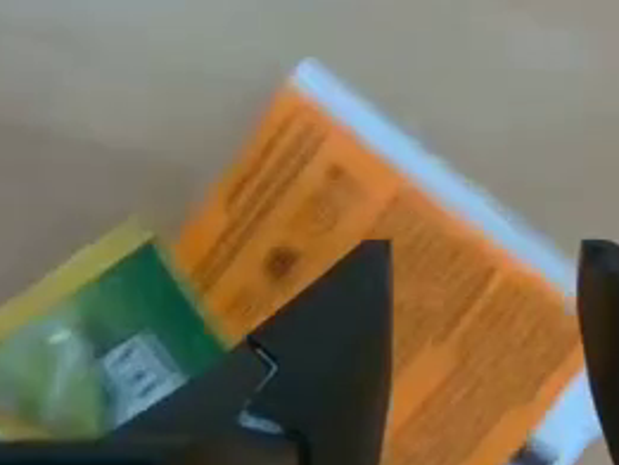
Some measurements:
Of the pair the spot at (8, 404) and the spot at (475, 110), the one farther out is the spot at (8, 404).
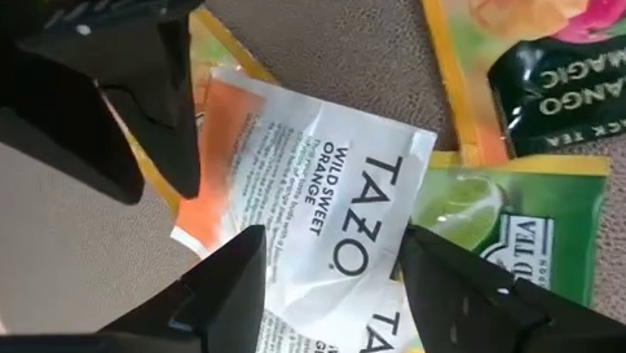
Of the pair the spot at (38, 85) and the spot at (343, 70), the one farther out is the spot at (343, 70).
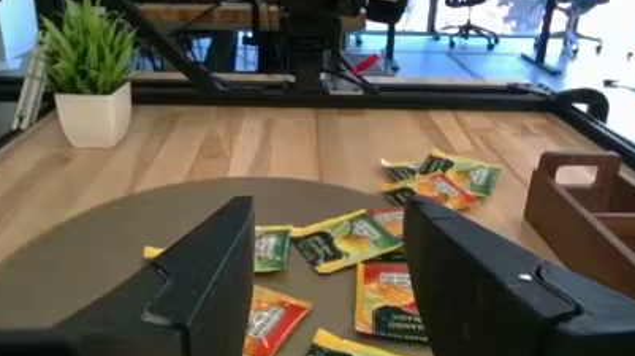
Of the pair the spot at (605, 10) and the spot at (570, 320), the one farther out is the spot at (605, 10).
